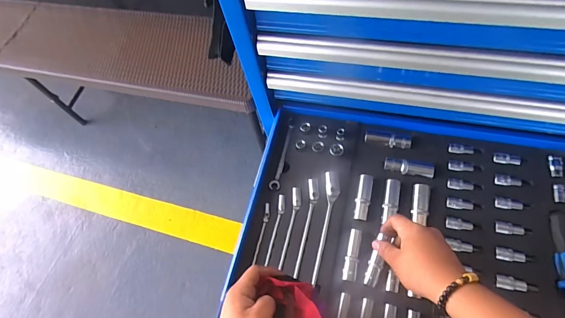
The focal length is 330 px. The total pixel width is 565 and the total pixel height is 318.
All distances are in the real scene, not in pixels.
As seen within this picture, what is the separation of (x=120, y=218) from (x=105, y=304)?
0.969ft

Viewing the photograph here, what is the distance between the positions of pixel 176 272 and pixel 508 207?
3.223 ft

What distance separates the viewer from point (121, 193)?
125.6 centimetres

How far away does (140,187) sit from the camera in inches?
49.30

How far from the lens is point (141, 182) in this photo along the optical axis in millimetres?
1264

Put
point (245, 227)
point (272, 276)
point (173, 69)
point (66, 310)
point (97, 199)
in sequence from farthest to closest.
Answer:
point (97, 199)
point (66, 310)
point (173, 69)
point (245, 227)
point (272, 276)

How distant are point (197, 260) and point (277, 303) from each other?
2.542 ft

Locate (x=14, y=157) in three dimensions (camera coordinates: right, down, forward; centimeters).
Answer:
(-112.3, -0.5, 137.2)

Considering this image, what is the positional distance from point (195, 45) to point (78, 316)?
0.979 meters

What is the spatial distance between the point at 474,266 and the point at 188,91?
83.0 centimetres

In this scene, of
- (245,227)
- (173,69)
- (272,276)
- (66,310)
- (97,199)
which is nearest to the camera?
(272,276)

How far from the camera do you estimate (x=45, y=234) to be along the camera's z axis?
123.9 cm

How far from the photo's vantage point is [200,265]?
43.74 inches

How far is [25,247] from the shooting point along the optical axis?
122.6cm

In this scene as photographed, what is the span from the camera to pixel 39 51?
104.3cm

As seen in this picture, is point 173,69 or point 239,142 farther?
point 239,142

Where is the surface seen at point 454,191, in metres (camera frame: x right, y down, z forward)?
(0.273, 0.051, 0.518)

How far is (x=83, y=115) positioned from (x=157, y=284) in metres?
0.787

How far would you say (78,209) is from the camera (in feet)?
4.119

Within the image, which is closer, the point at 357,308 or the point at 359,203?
the point at 357,308

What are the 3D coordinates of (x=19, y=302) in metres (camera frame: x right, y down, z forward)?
(-0.926, 0.507, 1.152)

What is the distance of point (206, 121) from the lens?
4.380ft

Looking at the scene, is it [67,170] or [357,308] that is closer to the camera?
[357,308]
